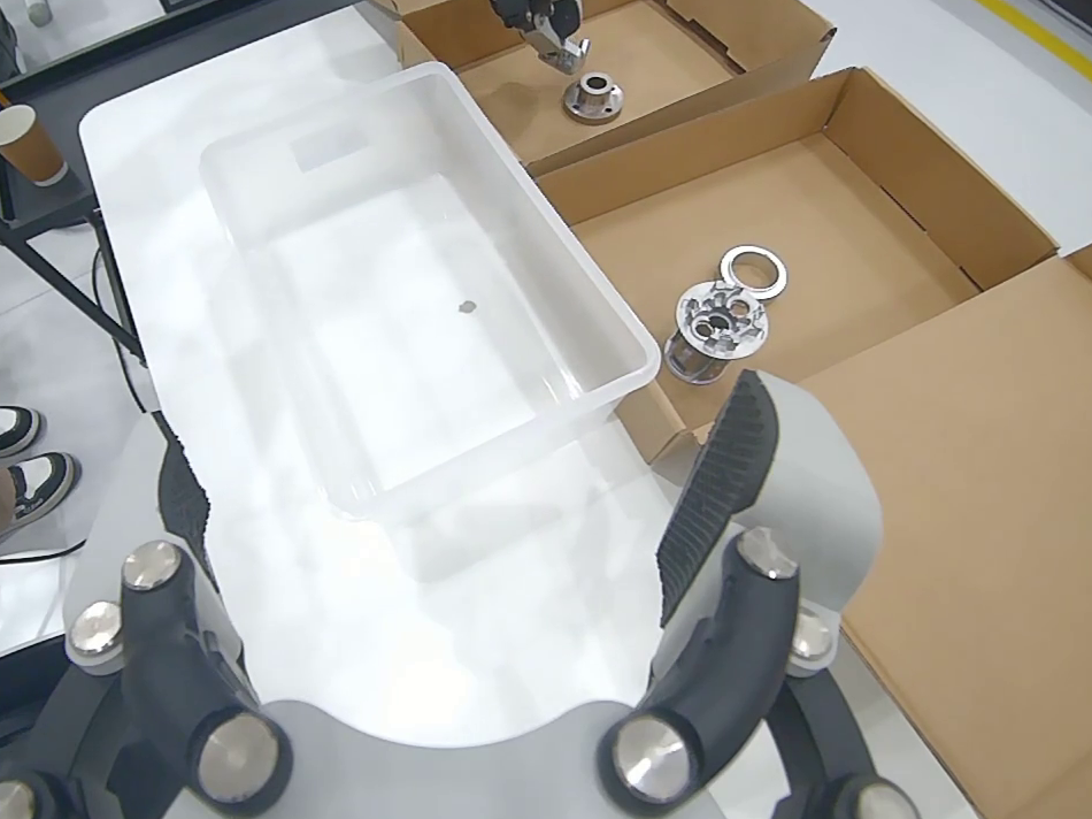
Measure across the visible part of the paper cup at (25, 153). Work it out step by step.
Real span ≈ 14.6 cm
Edge pixels: (0, 111), (44, 185)
Span in pixels = sqrt((44 - 0)^2 + (185 - 111)^2) = 86 px
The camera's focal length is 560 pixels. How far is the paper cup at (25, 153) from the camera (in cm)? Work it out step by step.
Distance from the camera = focal length * real span / span in pixels = 560 * 14.6 / 86 = 95.1 cm
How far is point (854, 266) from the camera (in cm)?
42.8
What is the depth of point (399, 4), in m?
0.593
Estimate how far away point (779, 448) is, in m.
0.080
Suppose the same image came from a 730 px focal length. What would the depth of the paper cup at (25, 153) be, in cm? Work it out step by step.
Distance from the camera = focal length * real span / span in pixels = 730 * 14.6 / 86 = 123.9 cm
